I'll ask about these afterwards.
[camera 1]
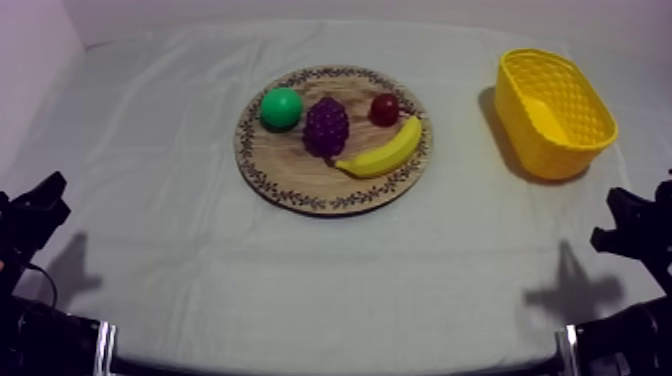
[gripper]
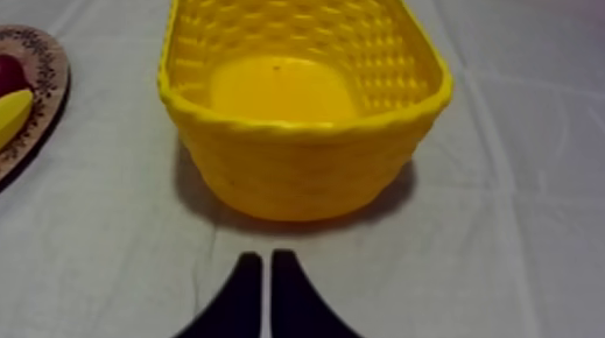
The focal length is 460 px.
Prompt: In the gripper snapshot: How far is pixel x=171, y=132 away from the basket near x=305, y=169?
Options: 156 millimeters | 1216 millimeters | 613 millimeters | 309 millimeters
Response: 156 millimeters

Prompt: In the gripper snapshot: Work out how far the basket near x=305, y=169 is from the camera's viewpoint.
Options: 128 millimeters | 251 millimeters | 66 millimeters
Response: 251 millimeters

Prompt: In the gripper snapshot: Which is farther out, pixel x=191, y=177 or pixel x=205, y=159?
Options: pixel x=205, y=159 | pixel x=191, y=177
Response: pixel x=191, y=177

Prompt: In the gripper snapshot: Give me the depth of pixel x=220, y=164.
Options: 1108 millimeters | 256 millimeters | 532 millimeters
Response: 256 millimeters

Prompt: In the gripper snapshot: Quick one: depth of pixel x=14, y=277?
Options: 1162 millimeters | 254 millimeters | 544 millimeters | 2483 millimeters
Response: 254 millimeters

